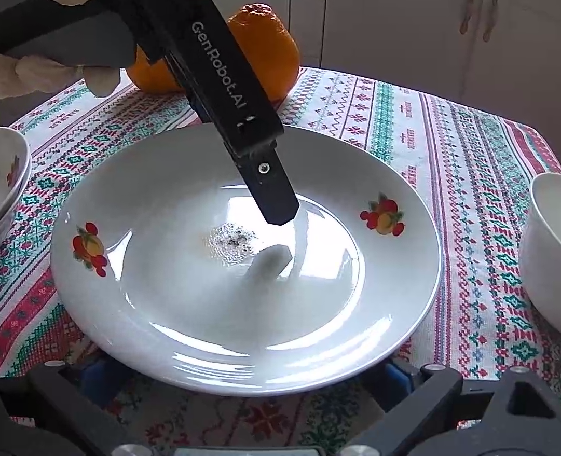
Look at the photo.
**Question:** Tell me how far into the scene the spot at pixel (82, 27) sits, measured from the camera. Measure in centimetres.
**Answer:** Depth: 14.5 cm.

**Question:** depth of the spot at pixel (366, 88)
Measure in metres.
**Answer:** Around 0.412 m.

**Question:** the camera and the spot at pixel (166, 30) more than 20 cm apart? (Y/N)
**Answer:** N

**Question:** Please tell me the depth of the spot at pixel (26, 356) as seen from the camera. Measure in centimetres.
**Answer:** About 14.0 cm.

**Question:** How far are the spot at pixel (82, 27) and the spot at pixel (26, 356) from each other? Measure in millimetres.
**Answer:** Just about 155 mm.

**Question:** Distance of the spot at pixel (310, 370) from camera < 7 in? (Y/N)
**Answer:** Y

